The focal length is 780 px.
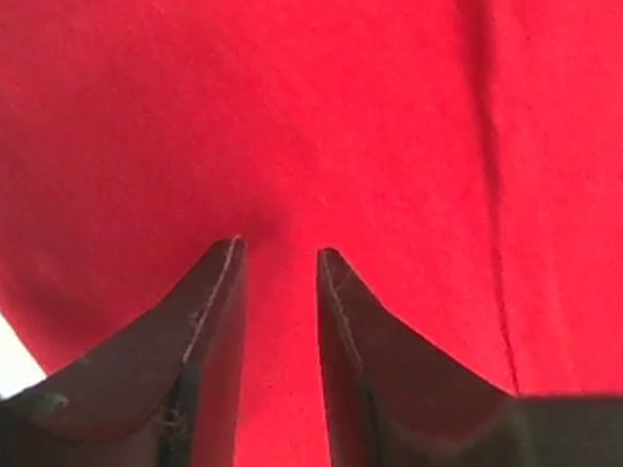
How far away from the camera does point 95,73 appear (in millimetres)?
141

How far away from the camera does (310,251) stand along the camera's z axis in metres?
0.17

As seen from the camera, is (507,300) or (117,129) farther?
(507,300)

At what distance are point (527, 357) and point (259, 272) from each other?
83mm

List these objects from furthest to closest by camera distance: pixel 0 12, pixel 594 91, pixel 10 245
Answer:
pixel 594 91 → pixel 10 245 → pixel 0 12

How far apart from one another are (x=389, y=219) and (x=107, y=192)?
63mm

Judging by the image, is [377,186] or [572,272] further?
[572,272]

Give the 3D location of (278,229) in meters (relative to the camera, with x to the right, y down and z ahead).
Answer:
(-0.007, -0.001, 0.167)

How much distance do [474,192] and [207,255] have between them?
72 mm

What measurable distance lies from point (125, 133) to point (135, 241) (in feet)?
0.08

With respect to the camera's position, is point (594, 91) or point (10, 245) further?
point (594, 91)

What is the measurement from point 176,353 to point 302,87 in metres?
0.08

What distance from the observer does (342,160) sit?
16.5 cm

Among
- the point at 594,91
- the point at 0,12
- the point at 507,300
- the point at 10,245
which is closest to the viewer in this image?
the point at 0,12

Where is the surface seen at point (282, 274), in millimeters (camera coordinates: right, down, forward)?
(-6, 9, 173)

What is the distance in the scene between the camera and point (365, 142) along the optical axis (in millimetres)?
164

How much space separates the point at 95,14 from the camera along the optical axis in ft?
0.45

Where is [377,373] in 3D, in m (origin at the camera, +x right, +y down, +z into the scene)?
(0.007, 0.015, 0.086)

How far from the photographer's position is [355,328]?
0.331 ft

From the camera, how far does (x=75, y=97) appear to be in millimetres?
142

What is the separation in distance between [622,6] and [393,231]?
70mm

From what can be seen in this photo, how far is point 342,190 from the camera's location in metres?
0.17

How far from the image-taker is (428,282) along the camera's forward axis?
0.617ft
